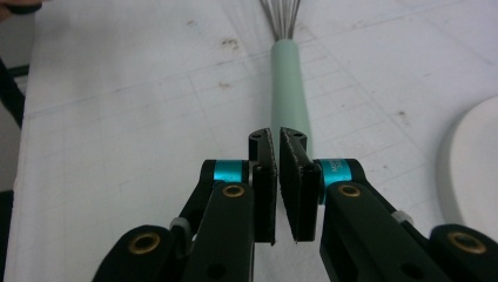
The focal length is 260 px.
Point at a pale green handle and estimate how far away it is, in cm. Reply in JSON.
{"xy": [289, 109], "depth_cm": 16.6}
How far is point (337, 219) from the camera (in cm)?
6.3
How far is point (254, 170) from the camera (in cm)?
7.4
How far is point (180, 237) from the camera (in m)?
0.062
